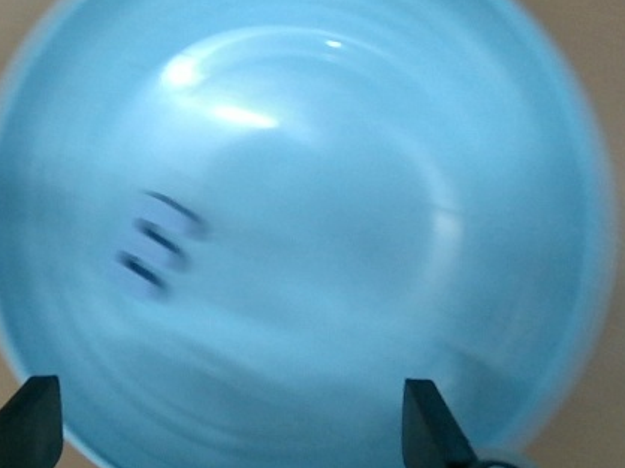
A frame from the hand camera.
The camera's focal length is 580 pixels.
| the blue plate near <383, 126> camera range | 19.9 centimetres |
| the small dark blurred letter near <159, 245> → point <290, 248> length | 4.6 centimetres |
| range point <570, 392> to the blue plate near <383, 126> | 11.8 centimetres |
| camera range to point <208, 253> | 20.6 centimetres |
| the small dark blurred letter near <159, 245> depth estimate | 20.1 centimetres |
| d(point <156, 27>, point <208, 253>) | 7.9 centimetres |
| point <540, 156> depth estimate | 18.8 centimetres |
